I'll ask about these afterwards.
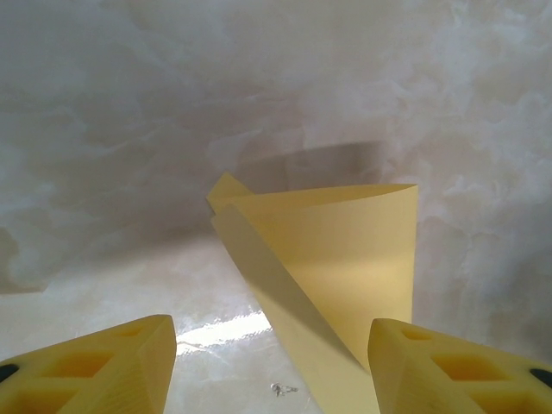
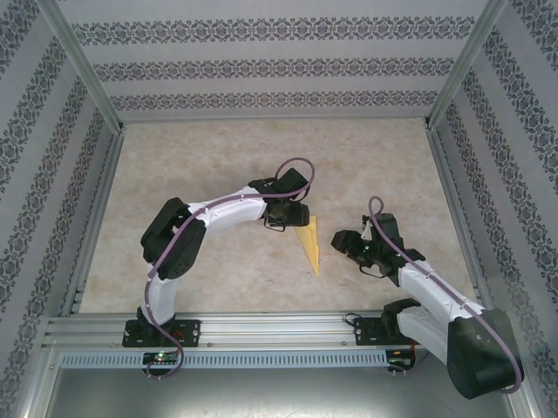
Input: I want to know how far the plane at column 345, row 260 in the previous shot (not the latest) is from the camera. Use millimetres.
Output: around 121mm
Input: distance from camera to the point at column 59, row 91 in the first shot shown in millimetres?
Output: around 108mm
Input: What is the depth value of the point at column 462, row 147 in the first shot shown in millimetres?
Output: around 158mm
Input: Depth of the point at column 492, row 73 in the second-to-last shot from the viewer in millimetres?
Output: around 156mm
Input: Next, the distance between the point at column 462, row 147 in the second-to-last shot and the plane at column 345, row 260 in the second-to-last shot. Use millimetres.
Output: around 87mm
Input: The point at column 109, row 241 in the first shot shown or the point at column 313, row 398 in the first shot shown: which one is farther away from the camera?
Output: the point at column 313, row 398 in the first shot shown
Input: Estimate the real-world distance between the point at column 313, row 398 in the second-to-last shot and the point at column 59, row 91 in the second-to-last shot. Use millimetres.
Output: around 162mm
